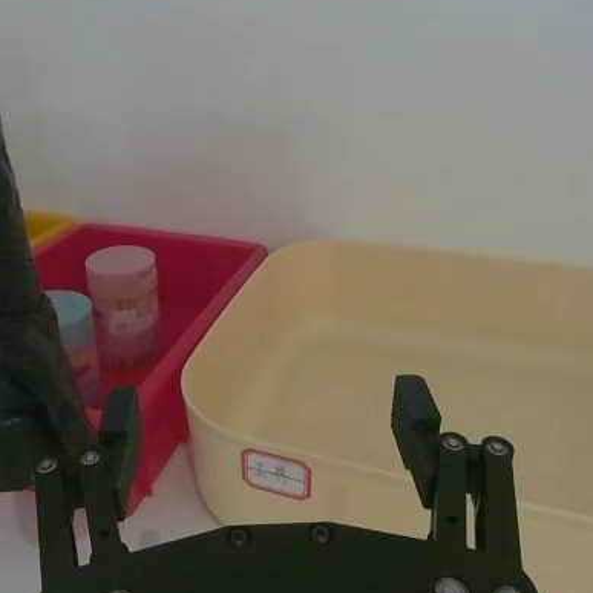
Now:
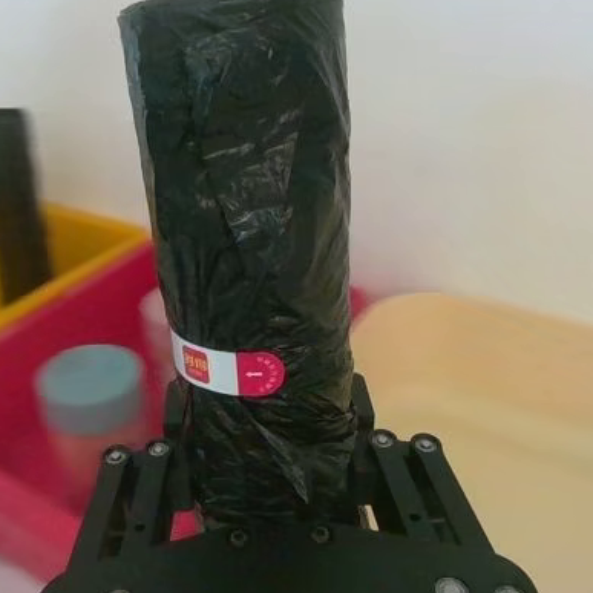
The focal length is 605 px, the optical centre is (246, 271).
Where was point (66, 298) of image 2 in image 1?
hidden
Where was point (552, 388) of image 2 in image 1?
[421, 309]
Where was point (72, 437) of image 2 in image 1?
hidden
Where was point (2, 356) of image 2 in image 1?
out of view
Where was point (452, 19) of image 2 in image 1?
[319, 21]
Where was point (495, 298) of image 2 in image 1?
[372, 242]
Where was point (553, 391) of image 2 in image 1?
[422, 311]
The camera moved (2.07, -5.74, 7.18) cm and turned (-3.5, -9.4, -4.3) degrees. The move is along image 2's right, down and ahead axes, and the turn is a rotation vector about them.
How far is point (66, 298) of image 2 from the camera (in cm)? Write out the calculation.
In image 1: hidden, so can't triangulate
Estimated depth ≈ 39.3 cm
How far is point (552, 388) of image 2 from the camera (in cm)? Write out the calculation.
In image 1: (421, 309)
Lens distortion: small
Corrected for the turn = (421, 309) rotated by (3.5, 9.4, 4.3) degrees = (532, 291)
Parallax in y = 291 − 388 = -97 px
Pixels from centre = 291 − 271 = 20 px
Depth = (focal length × move down − pixels from centre × move ahead) / parallax = (605 × (-5.74) − 20 × 7.18) / (-97) = (-3472.7 − 143.6) / (-97) = -3616.3 / (-97) = 37.3 cm
